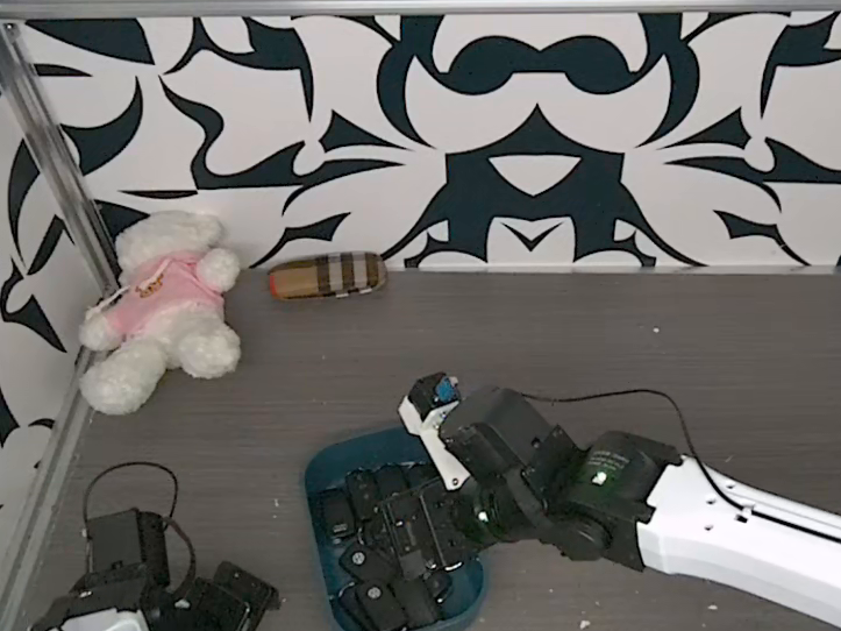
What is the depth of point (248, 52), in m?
1.005
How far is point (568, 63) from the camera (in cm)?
101.6
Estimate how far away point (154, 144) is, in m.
1.103
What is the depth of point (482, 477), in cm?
62.2
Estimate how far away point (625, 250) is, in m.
1.240
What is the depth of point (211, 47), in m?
0.999
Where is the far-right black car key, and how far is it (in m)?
(396, 537), 0.691 m
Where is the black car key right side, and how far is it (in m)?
(448, 547), 0.693 m
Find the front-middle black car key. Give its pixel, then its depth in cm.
(340, 515), 96.2 cm
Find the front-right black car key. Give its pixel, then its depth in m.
(420, 597), 0.901 m
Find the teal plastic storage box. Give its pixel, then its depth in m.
(335, 455), 0.967 m
